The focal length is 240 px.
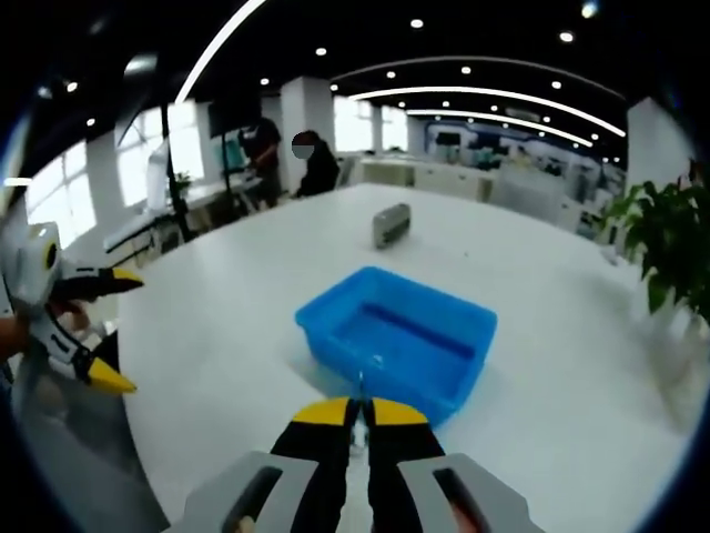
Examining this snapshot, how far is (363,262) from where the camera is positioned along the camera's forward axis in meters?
0.419

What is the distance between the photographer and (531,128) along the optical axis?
3.053 meters

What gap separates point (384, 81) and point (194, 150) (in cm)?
377.5

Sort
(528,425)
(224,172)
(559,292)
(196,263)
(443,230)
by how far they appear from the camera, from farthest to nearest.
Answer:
(224,172), (443,230), (196,263), (559,292), (528,425)

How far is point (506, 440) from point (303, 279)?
13.97 inches

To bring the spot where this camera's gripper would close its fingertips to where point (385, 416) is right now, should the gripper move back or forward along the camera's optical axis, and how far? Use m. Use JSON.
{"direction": "back", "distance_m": 0.041}

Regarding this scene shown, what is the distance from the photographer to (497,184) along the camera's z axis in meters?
1.177

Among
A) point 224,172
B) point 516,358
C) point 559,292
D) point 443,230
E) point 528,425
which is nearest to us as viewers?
point 528,425

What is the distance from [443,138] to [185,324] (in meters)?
5.254

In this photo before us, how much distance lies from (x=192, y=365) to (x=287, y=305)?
15.8 centimetres

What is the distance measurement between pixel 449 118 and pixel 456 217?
5.473 metres

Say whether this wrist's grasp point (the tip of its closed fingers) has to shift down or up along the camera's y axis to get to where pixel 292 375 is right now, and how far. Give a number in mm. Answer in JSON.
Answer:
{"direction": "down", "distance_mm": 32}

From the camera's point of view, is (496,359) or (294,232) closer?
(496,359)

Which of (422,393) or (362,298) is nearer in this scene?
(422,393)

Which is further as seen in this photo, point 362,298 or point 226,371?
point 362,298

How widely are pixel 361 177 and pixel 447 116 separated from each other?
3.483 m

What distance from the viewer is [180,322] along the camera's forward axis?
11.43 inches

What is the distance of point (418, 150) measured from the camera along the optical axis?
510.8 cm

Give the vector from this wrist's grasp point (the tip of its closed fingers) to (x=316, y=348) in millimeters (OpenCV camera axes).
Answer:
(-45, 2, 101)

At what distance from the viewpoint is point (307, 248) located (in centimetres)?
48.7

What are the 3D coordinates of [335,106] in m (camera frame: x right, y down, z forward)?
(-0.460, -3.722, 3.927)

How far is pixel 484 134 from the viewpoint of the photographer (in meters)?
3.822

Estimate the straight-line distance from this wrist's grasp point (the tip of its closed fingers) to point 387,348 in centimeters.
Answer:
12.9

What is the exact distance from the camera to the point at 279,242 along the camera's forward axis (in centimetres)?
52.0

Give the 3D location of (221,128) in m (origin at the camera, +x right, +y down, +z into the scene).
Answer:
(-1.025, -1.170, 1.275)

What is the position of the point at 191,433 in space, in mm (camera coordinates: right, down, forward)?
(-161, 145, 152)

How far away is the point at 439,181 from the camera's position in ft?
7.440
